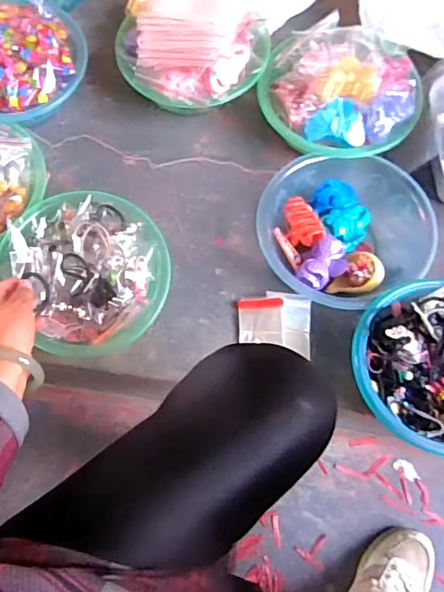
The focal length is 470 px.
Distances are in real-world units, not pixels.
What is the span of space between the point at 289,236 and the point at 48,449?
0.53 meters

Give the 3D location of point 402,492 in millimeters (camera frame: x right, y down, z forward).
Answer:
(289, 335, 828)

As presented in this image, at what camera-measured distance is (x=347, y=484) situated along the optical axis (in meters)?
0.82

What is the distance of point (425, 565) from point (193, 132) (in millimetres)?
773

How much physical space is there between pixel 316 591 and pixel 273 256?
537 millimetres

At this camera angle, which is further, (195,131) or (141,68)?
(195,131)

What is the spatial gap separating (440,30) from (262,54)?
0.29m

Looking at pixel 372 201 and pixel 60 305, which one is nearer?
pixel 60 305

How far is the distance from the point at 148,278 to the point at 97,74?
42.8 cm

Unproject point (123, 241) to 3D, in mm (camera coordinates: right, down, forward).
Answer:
(-146, -73, 650)

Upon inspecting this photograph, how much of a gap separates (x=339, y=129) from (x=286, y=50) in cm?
17.2

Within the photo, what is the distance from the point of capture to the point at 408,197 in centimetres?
75.7

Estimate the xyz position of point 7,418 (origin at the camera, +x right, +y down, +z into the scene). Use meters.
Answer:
(-0.203, 0.115, 0.400)

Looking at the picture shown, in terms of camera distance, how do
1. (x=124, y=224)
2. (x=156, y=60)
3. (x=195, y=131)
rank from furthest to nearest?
(x=195, y=131), (x=156, y=60), (x=124, y=224)

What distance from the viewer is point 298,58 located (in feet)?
2.62

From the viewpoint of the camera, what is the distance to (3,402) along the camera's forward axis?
399 millimetres

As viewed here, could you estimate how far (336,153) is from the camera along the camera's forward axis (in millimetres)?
761

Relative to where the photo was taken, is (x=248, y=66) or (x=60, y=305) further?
(x=248, y=66)

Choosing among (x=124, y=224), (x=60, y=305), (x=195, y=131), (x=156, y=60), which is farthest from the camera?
(x=195, y=131)

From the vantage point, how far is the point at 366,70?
0.74 meters

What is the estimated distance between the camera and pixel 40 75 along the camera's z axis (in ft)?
2.35

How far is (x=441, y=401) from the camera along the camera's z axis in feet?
2.11

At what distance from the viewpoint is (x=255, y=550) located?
0.77 meters
